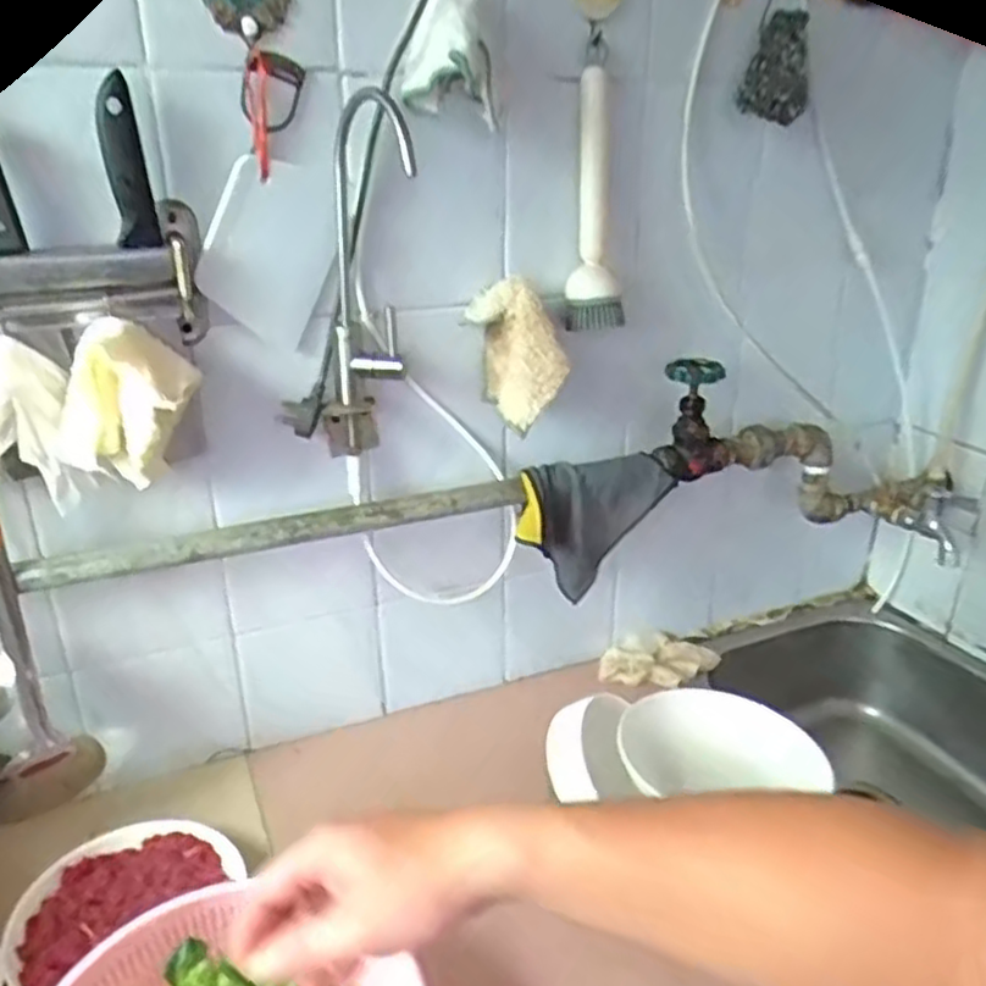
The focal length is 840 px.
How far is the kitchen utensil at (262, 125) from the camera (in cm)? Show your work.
Edge pixels: (295, 61), (261, 181)
Physical size across the view ≈ 9.8 cm
Apparent size = √((295 − 261)² + (181 − 61)²) = 125 px
Depth = focal length × physical size / apparent size = 840 × 9.8 / 125 = 65.9 cm
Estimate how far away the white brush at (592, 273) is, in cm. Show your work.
Edge pixels: (582, 70), (600, 329)
Physical size across the view ≈ 24.0 cm
Apparent size = √((600 − 582)² + (329 − 70)²) = 260 px
Depth = focal length × physical size / apparent size = 840 × 24.0 / 260 = 77.5 cm
